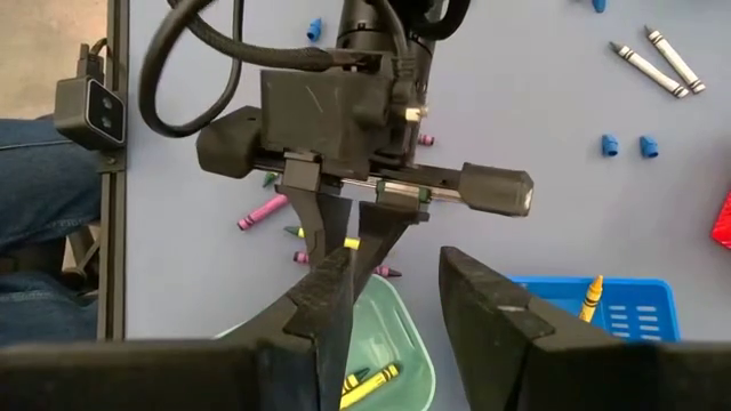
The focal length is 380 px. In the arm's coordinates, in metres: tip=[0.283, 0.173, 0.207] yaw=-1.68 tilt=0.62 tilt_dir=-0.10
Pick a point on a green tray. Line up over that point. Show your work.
Green tray: pixel (394, 343)
Spot straight below the gripper: (379, 291)
Error right in the image ≈ 0.011 m
Error up in the image ≈ -0.040 m
Image right, in the arm's axes = (cos(yaw), sin(yaw)) = (cos(-1.68), sin(-1.68)) = (-0.109, -0.994)
Image up, in the arm's axes = (-sin(yaw), cos(yaw)) = (0.994, -0.109)
Move = error right · image right + error up · image up = 0.011 · (-0.109, -0.994) + (-0.040) · (0.994, -0.109) = (-0.041, -0.007) m
Target = tip + move = (0.283, 0.173) + (-0.041, -0.007) = (0.242, 0.166) m
Distance to move = √((-0.041)² + (-0.007)²) = 0.042 m
Already lined up (within 0.02 m)? 0.042 ≥ 0.02, so no
